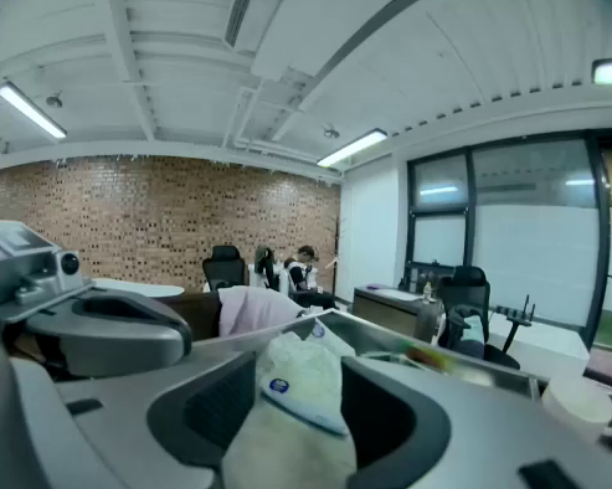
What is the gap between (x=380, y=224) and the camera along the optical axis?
2919mm

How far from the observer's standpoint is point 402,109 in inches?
78.18

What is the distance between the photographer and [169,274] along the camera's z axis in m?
2.604

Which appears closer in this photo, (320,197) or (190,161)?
(190,161)

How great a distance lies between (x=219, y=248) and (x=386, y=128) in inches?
113.16

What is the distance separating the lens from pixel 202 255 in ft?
9.337

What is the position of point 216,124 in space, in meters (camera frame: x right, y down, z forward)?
(-1.320, -1.830, 2.425)

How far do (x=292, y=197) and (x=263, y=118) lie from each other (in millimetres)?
1457

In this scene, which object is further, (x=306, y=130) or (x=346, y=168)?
(x=346, y=168)

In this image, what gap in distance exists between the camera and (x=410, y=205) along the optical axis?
9.062 ft

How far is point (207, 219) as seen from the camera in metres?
2.858

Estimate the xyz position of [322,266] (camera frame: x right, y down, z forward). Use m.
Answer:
(0.326, 0.435, 3.728)

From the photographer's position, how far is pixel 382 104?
1970mm

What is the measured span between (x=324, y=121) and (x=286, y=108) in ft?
2.245

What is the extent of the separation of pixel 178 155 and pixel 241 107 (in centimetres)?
136.0

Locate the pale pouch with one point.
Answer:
(291, 448)

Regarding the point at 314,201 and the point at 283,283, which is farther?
the point at 314,201

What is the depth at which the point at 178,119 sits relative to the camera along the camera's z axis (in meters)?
2.141
